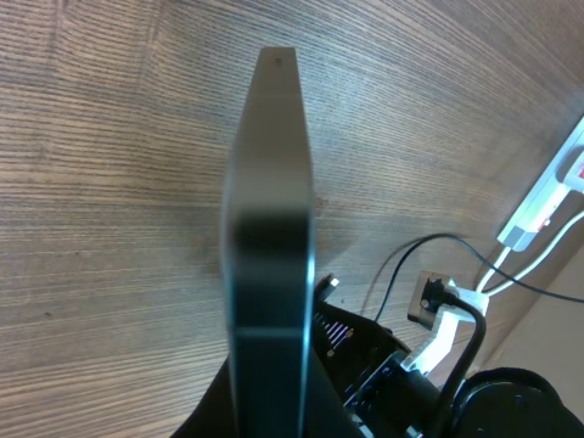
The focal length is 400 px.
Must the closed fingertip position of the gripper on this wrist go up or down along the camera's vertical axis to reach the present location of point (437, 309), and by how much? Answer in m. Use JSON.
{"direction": "down", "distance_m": 0.031}

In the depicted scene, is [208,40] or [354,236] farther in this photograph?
[354,236]

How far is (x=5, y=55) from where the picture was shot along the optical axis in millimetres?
148

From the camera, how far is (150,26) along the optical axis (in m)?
0.171

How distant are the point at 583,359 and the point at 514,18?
0.779 metres

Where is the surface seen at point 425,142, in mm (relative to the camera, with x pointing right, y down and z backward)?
(109, -62, -327)

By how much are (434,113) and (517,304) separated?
2.107 feet

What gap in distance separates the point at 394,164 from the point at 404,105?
50 mm

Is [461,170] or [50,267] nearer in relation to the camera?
[50,267]

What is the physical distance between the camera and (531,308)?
2.884ft

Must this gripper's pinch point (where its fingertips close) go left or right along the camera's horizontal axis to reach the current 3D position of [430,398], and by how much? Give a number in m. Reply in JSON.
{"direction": "right", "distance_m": 0.094}

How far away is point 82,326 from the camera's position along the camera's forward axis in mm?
237

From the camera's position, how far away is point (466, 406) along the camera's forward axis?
0.667 ft

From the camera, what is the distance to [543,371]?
85.6 centimetres

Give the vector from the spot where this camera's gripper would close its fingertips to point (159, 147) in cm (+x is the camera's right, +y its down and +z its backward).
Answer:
(-6.4, -7.1, -10.8)

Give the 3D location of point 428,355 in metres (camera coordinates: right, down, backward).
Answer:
(0.099, 0.099, -0.287)

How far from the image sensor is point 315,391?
68mm

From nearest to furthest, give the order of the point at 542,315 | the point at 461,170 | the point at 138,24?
the point at 138,24, the point at 461,170, the point at 542,315

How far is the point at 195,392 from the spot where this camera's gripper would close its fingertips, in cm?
28.7

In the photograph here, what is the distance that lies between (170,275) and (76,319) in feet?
0.200

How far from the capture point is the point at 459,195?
40.8 centimetres

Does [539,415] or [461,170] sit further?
[461,170]

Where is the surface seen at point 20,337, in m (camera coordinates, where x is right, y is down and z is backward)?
(-0.156, 0.068, -0.218)

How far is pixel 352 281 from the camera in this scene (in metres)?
0.386

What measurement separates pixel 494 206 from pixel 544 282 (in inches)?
18.05

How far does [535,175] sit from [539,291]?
443mm

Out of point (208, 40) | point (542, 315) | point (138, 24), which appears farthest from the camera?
point (542, 315)
